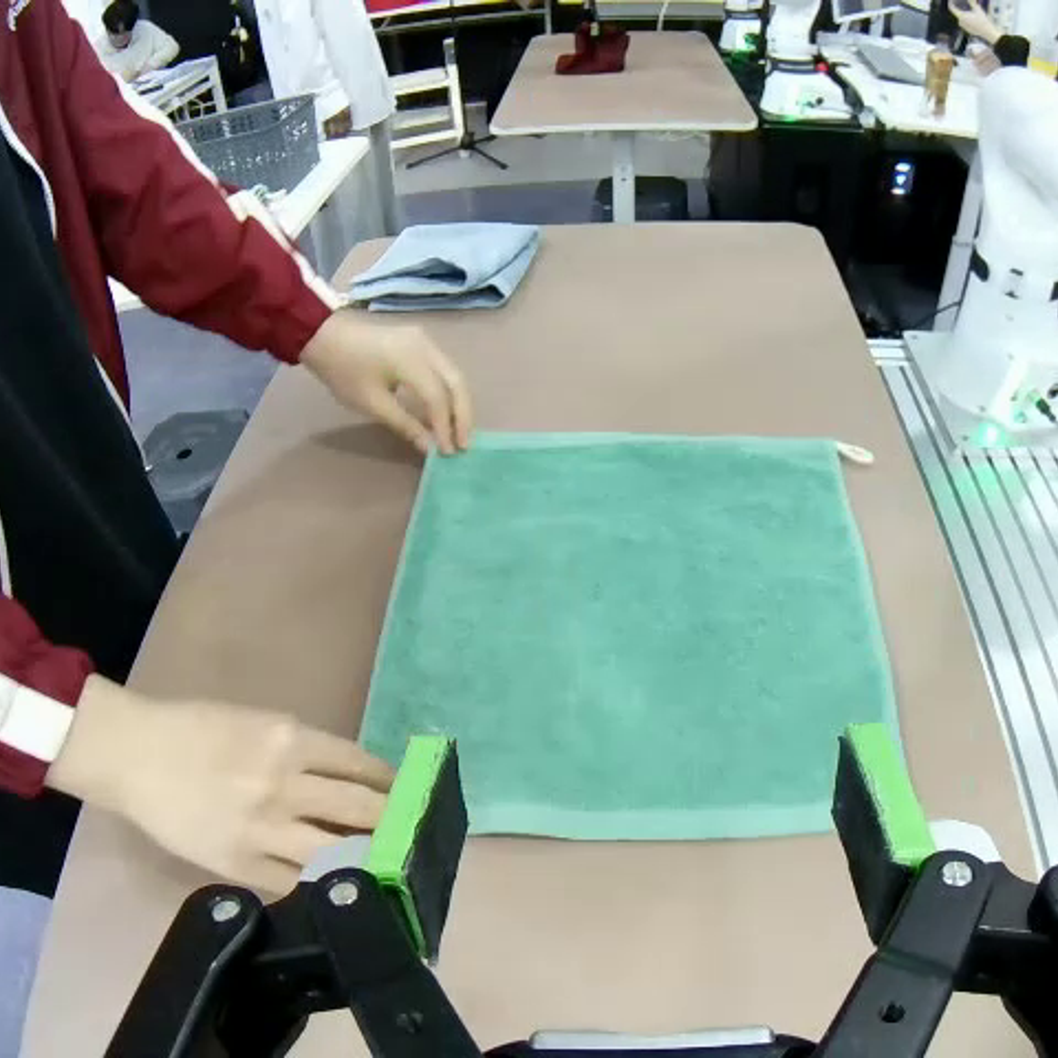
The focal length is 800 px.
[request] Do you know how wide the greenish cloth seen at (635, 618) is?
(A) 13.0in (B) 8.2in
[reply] (A) 13.0in
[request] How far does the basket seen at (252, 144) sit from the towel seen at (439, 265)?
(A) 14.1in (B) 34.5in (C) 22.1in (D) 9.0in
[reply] (C) 22.1in
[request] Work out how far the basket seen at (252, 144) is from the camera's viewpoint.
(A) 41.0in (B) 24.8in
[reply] (A) 41.0in
